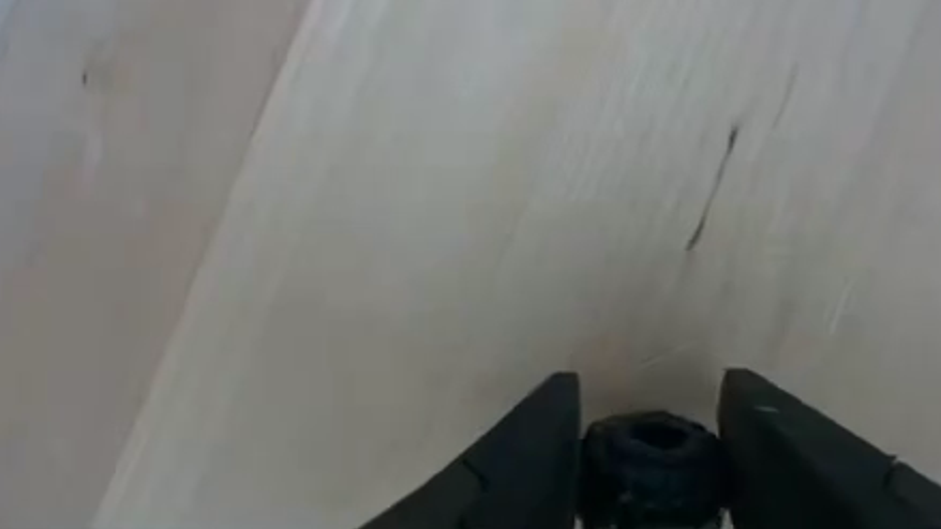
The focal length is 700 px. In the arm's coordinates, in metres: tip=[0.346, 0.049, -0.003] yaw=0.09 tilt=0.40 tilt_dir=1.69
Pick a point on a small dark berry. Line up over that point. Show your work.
Small dark berry: pixel (650, 491)
Going straight down, the gripper lands at: (632, 404)
Offset right in the picture ~ 0.000 m
Offset up in the picture ~ -0.008 m
Picture right, in the arm's axes = (cos(yaw), sin(yaw)) = (cos(0.09), sin(0.09)) = (0.996, 0.090)
Picture up, in the arm's axes = (-sin(yaw), cos(yaw)) = (-0.090, 0.996)
Move = offset right * picture right + offset up * picture up = 0.000 * (0.996, 0.090) + (-0.008) * (-0.090, 0.996) = (0.001, -0.008) m
Goal = tip + move = (0.346, 0.049) + (0.001, -0.008) = (0.347, 0.041) m
Length of the move = sqrt(0.001**2 + (-0.008)**2) = 0.008 m
Lined up already (within 0.02 m)? 0.008 < 0.02, so yes
